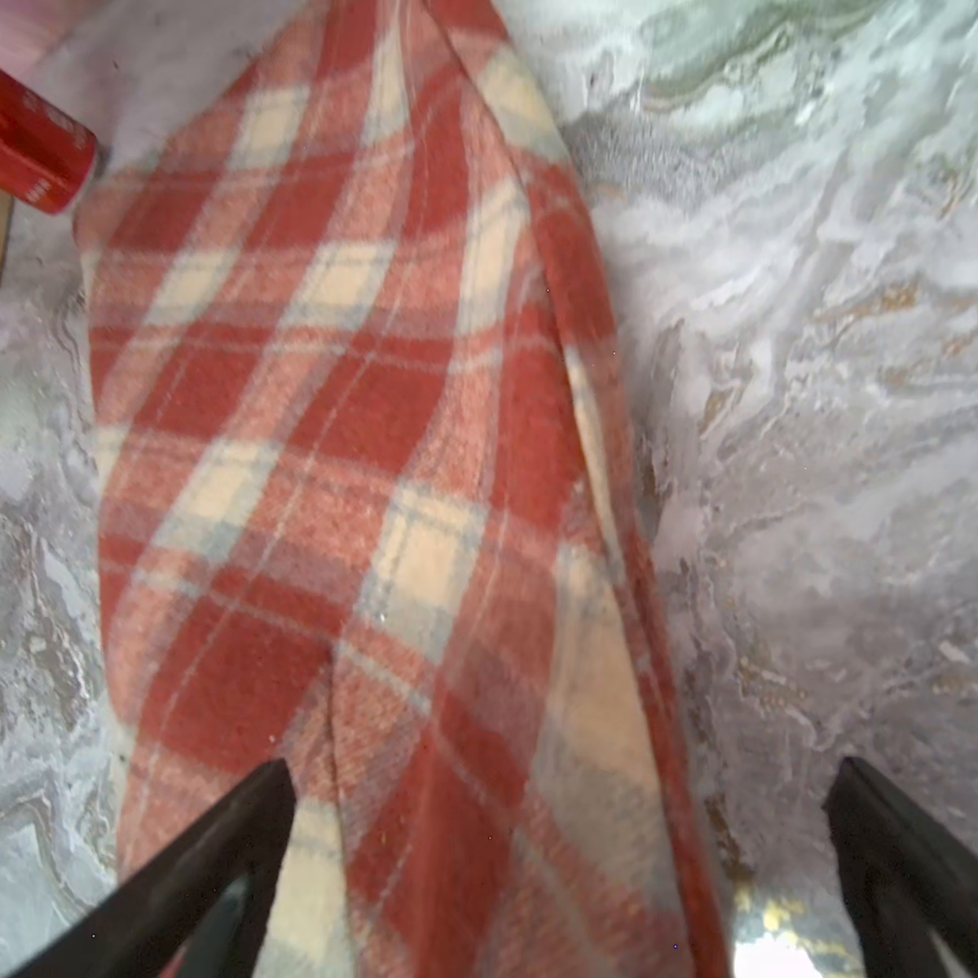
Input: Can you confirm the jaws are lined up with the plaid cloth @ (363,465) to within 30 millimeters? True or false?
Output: False.
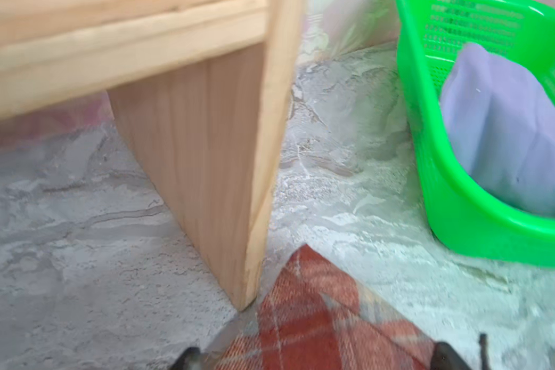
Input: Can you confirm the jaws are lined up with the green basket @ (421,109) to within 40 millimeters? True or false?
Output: False.
